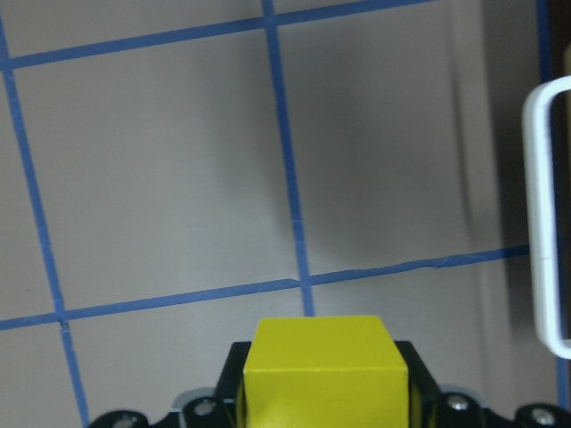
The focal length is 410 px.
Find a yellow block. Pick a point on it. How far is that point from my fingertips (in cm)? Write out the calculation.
Where the fingertips would meet: at (319, 363), depth ≈ 16.0 cm
Yellow block: at (322, 372), depth ≈ 12.9 cm
Forward = object depth - fingertip depth = 12.9 - 16.0 = -3.1 cm
Right of the fingertips ≈ -0.2 cm
Down from the fingertips ≈ -0.9 cm
Distance = √(forward² + right² + down²) = √((-3.1)² + (-0.2)² + (-0.9)²) = 3.2 cm
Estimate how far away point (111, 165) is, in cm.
38.6
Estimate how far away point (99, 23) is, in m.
0.368
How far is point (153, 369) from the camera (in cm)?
41.4
